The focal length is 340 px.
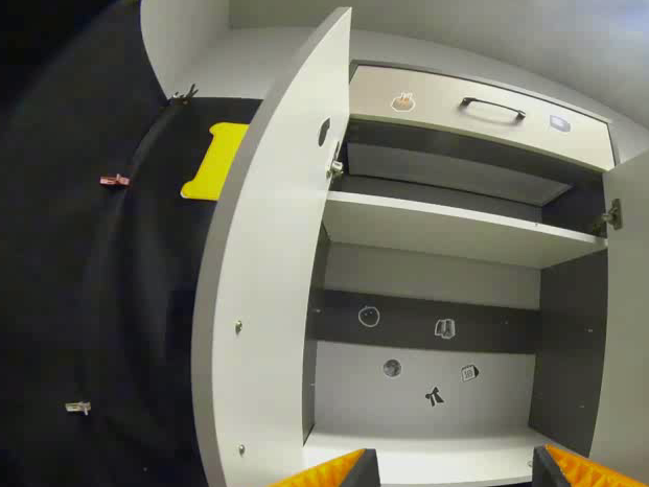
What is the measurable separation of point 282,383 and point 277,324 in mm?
75

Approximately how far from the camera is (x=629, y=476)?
0.19 m

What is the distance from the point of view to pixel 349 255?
72.5cm

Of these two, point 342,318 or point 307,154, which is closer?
point 307,154

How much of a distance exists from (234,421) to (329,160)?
14.57 inches

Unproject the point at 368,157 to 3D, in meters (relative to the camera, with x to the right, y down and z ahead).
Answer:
(0.078, -0.200, 0.665)

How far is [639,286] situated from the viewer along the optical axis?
0.31 m

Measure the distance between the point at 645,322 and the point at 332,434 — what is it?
599mm

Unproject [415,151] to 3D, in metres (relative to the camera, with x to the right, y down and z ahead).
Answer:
(0.159, -0.204, 0.605)

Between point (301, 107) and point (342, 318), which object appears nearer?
point (301, 107)

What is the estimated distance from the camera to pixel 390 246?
691 mm

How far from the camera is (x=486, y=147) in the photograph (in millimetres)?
527

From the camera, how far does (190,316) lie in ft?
2.77

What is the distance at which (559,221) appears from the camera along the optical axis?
0.60m

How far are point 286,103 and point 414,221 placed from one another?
34.4cm

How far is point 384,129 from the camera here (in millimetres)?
553

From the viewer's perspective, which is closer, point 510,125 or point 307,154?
point 307,154

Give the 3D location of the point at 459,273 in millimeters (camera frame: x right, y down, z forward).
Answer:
(289, 71, 674)

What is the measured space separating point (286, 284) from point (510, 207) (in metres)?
0.61

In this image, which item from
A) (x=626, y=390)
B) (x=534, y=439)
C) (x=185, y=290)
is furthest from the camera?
(x=185, y=290)

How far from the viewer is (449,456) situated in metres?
0.42

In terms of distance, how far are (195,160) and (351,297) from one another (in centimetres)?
71.2

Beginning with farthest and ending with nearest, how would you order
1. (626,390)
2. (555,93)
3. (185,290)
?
(555,93), (185,290), (626,390)
